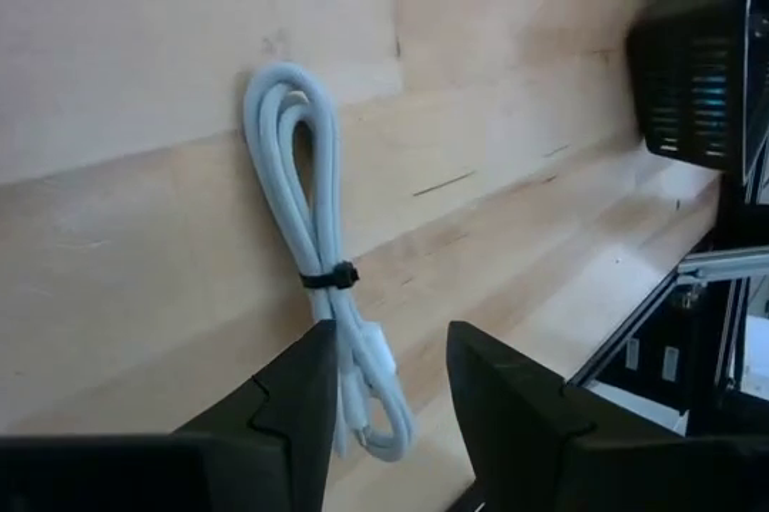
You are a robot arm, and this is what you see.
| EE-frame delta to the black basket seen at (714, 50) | Right by 0.163 metres; up by 0.076 metres; forward by 0.145 metres |
